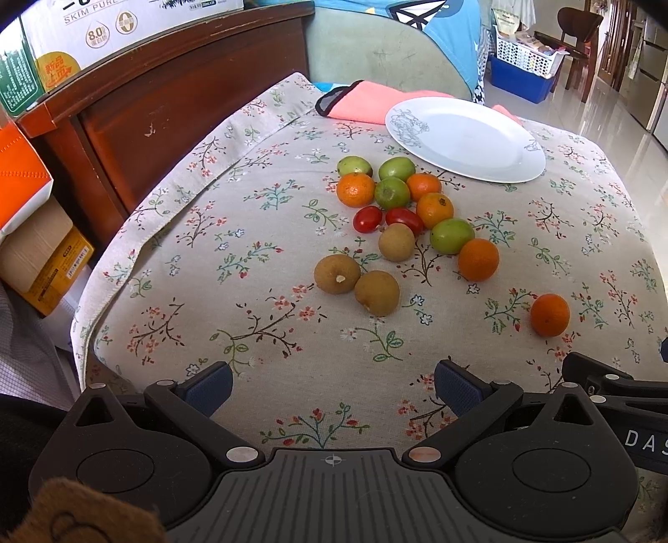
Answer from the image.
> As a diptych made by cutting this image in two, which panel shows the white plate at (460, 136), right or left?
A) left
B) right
B
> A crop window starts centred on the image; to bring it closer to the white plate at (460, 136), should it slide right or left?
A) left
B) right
B
